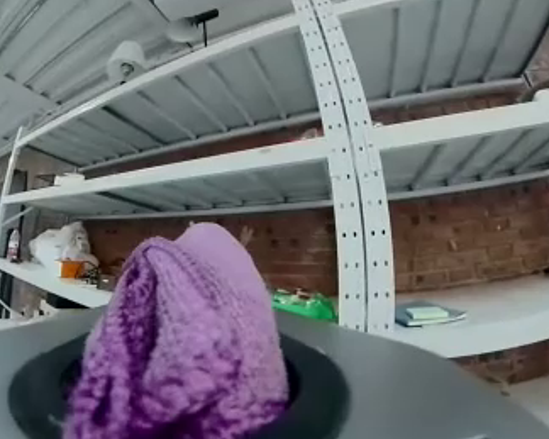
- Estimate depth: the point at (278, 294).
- 67 cm
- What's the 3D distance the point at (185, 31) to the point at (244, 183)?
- 80 cm
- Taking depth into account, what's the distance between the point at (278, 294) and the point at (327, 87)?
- 53 cm
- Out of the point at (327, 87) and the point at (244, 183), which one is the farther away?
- the point at (244, 183)
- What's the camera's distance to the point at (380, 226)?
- 54 cm
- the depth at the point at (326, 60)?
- 61 cm
